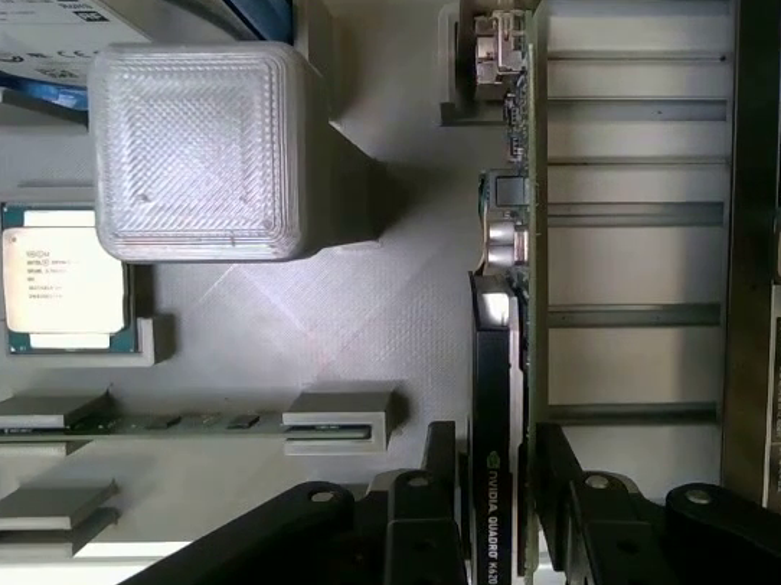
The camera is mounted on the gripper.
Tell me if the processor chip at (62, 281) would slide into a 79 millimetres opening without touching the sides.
yes
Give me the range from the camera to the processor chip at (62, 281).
Close to 7.8 inches.
